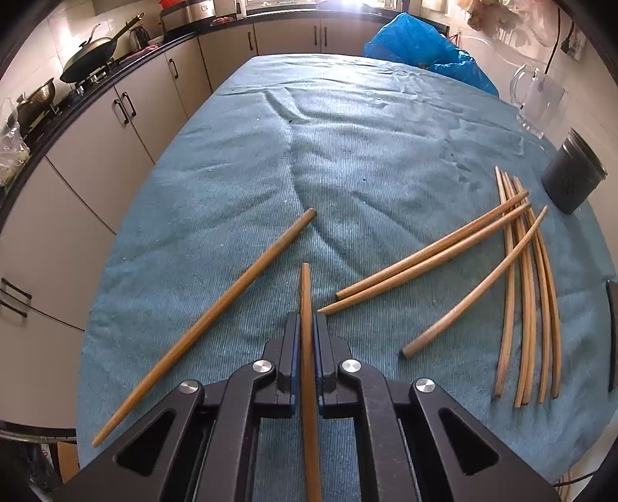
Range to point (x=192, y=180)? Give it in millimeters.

I'd estimate 181 millimeters.

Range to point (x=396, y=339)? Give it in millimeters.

I'd estimate 122 millimeters.

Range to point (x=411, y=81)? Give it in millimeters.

I'd estimate 299 millimeters.

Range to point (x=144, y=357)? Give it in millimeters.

I'd estimate 114 millimeters.

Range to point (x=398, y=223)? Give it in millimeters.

I'd estimate 158 millimeters.

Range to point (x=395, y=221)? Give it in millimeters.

I'd estimate 159 millimeters.

